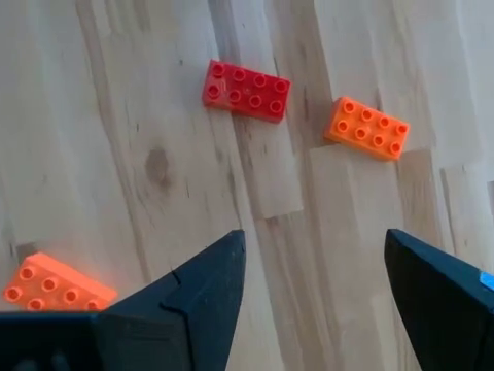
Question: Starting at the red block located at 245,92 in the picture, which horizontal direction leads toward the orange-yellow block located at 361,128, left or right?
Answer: right

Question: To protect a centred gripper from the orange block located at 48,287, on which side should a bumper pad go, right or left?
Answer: left

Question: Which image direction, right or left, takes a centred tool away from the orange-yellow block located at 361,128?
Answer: left

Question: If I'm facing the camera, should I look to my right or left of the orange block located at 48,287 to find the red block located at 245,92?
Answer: left

